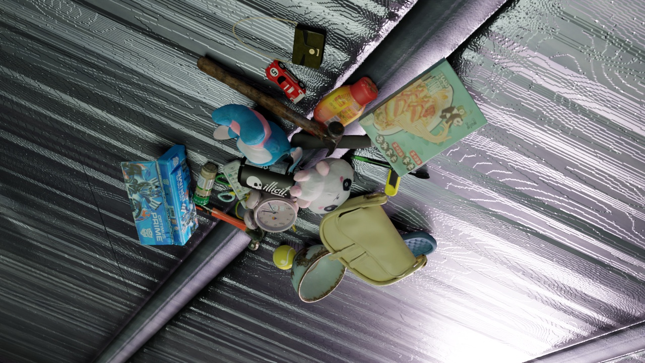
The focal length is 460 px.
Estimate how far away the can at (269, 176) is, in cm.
106.5
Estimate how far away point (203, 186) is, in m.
1.129
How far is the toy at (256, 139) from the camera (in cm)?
96.5
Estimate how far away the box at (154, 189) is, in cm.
114.0
